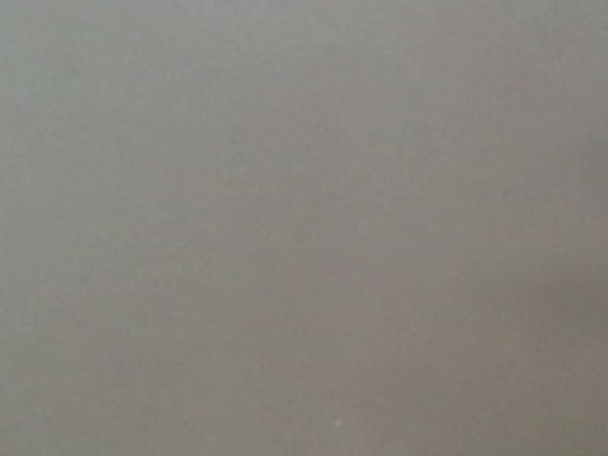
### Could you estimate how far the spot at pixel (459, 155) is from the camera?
0.604 metres

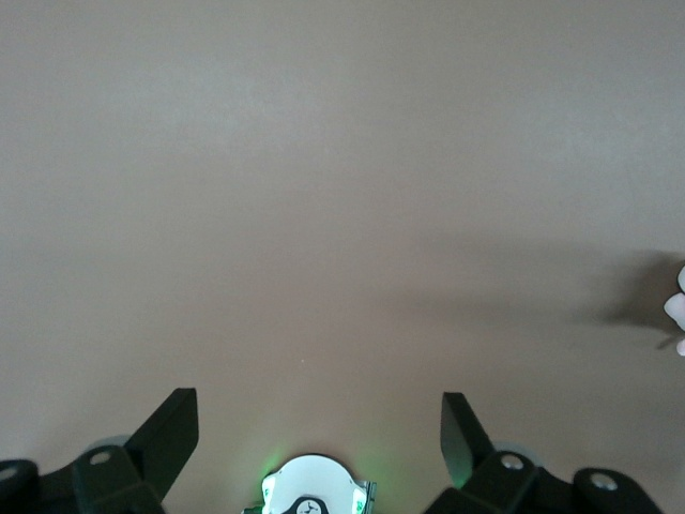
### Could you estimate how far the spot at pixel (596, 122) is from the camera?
0.569 metres

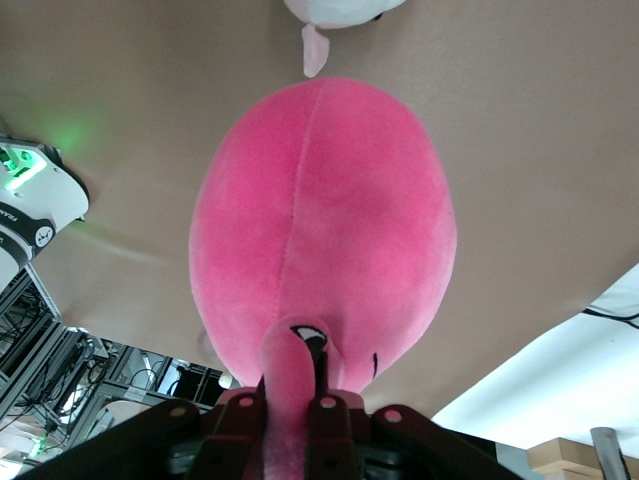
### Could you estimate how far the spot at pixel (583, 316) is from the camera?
0.725 metres

